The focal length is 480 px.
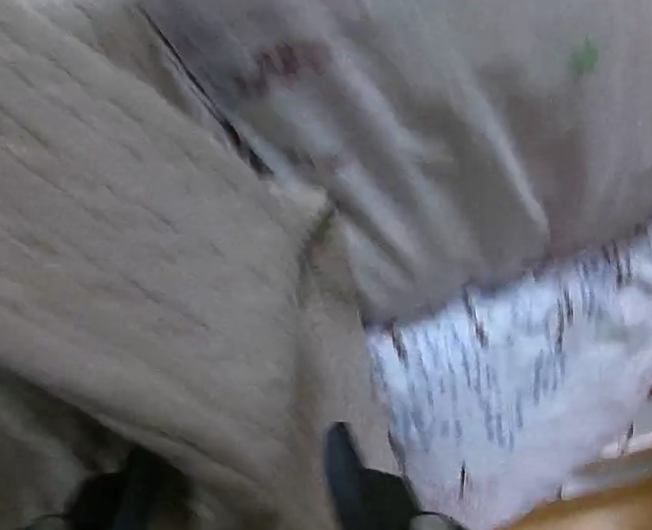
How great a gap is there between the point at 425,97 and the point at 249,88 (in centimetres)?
8.2

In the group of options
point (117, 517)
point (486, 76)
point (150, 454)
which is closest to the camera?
point (117, 517)

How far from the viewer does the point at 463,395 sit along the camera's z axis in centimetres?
37.7

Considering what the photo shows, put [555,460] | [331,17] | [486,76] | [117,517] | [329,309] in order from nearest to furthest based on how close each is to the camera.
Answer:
[117,517]
[331,17]
[486,76]
[329,309]
[555,460]

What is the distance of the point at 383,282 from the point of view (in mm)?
313

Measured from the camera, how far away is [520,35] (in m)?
0.20

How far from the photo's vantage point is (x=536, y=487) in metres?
0.48

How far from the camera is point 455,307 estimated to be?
0.38 m

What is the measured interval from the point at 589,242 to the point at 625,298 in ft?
0.34

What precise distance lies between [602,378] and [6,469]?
0.52 m

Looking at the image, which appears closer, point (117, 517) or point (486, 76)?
point (117, 517)

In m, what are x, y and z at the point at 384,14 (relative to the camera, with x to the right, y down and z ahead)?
(0.028, -0.105, 0.182)

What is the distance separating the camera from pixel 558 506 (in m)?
1.53

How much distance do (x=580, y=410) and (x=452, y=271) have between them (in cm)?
26.5

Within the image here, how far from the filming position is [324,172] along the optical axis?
249mm

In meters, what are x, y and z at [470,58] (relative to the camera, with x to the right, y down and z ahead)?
(0.069, -0.095, 0.200)

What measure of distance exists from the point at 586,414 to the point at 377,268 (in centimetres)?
34.0

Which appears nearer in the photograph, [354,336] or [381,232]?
[381,232]

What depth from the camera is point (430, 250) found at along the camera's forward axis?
0.983 ft

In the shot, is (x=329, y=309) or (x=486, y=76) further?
(x=329, y=309)

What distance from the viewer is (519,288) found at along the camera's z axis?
0.38 meters

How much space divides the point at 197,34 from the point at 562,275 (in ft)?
1.09

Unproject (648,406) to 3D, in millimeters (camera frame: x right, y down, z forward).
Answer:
(566, 214, 663)
